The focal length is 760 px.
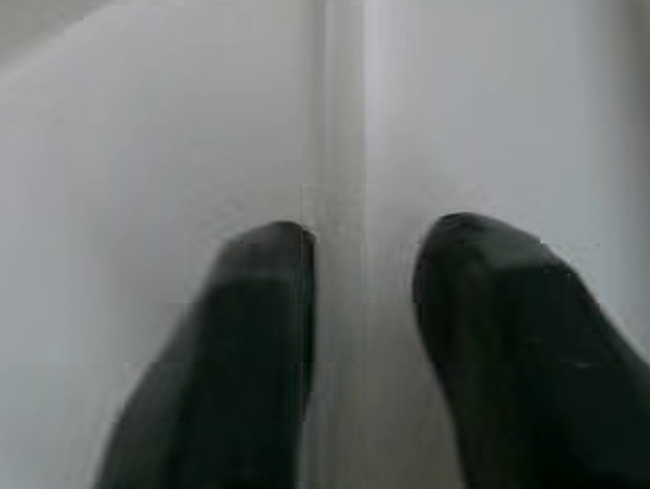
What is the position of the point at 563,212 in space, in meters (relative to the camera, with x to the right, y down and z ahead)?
(0.037, -0.005, 0.117)

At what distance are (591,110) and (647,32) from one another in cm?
1.4

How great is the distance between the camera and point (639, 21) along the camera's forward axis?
0.390ft

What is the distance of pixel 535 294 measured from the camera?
0.073m

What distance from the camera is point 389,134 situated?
13.2 centimetres

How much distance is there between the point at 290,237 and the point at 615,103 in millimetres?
62

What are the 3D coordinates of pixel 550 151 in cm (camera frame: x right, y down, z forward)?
(3.6, -1.5, 12.2)

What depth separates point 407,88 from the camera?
13.4 cm

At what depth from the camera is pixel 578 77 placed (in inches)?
4.89

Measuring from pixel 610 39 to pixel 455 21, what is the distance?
2.7 centimetres

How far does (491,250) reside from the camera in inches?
3.17

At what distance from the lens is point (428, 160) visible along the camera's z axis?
0.422 ft

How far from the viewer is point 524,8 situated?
0.133 metres

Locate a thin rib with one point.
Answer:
(344, 47)
